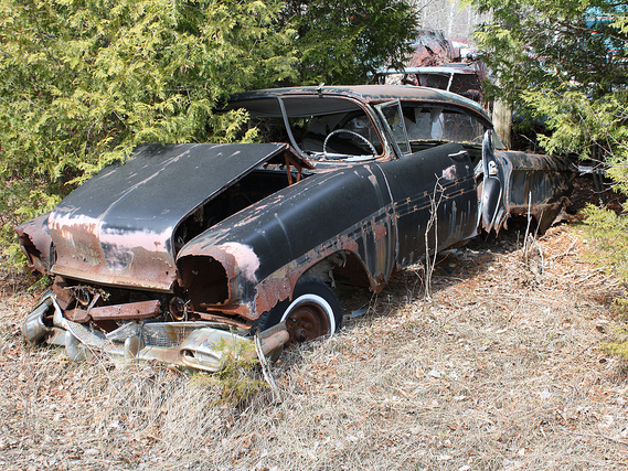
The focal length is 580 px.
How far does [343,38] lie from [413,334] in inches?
188

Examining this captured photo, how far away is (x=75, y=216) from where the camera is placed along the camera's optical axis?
387 cm

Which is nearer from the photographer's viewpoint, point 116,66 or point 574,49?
point 116,66

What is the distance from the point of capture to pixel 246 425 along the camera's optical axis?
324 centimetres

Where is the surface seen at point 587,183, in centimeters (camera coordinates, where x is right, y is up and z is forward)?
(381, 72, 813)

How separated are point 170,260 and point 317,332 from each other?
1174 mm

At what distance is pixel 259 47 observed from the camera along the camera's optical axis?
648 cm

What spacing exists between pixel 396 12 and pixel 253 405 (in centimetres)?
637

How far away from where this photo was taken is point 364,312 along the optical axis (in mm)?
4550

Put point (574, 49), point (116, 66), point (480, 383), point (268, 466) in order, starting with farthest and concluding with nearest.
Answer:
point (574, 49) > point (116, 66) > point (480, 383) > point (268, 466)

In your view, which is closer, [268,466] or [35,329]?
[268,466]

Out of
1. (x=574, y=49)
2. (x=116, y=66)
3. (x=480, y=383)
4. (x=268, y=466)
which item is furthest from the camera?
(x=574, y=49)

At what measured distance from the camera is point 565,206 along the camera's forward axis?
6.63 metres

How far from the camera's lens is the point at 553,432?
309 cm

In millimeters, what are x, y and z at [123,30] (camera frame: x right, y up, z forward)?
(-1754, 1886, 5292)

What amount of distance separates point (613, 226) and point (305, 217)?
2.16 m

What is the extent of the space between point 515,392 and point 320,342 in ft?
4.15

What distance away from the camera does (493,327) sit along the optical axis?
170 inches

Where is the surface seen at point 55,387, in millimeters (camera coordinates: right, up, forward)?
(-1671, -986, 3721)

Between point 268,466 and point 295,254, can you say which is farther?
point 295,254

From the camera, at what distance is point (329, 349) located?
390cm

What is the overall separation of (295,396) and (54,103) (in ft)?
10.9

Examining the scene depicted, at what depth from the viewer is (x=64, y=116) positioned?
4973 millimetres
